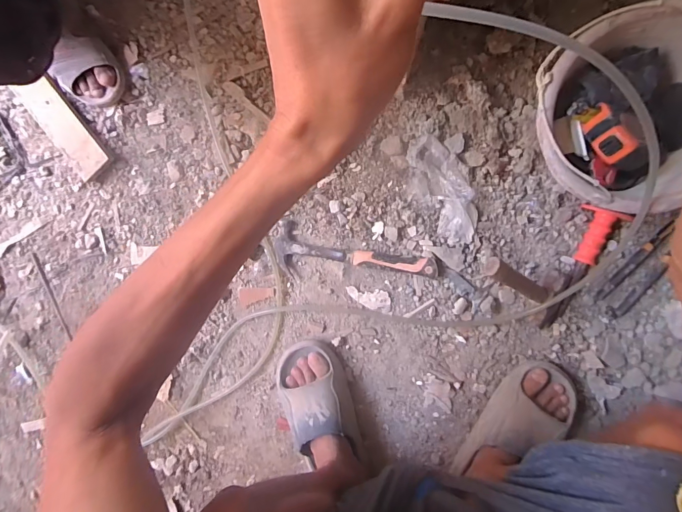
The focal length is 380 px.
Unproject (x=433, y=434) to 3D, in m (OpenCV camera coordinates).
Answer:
(0.175, 0.337, 0.708)

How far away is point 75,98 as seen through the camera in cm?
72.5

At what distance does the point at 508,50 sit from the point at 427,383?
591 mm

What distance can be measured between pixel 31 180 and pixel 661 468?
1033 mm

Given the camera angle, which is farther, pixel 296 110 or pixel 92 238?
pixel 92 238

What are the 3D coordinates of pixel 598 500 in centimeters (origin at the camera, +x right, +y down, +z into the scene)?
(19.8, 18.8, 28.9)

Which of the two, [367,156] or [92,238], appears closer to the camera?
[367,156]

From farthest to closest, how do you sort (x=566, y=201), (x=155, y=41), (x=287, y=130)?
1. (x=155, y=41)
2. (x=566, y=201)
3. (x=287, y=130)

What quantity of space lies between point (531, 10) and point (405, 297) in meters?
0.53

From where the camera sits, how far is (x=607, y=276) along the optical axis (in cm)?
65.8

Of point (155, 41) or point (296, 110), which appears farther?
point (155, 41)

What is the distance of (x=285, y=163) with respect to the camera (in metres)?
0.19

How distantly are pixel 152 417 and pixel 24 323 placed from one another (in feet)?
1.10

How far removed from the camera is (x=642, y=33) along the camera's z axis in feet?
1.61

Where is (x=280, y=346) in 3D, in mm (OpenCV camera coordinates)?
(-115, 174, 725)

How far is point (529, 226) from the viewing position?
0.67 m

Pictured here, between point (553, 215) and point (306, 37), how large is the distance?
635 millimetres

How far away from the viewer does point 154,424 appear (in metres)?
0.75

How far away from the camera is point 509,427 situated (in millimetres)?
623

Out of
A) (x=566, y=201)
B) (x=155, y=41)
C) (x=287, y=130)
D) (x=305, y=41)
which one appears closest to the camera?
(x=305, y=41)

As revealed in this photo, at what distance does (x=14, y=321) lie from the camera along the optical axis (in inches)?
30.98

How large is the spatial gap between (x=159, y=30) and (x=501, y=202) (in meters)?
0.70

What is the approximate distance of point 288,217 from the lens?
70.0cm
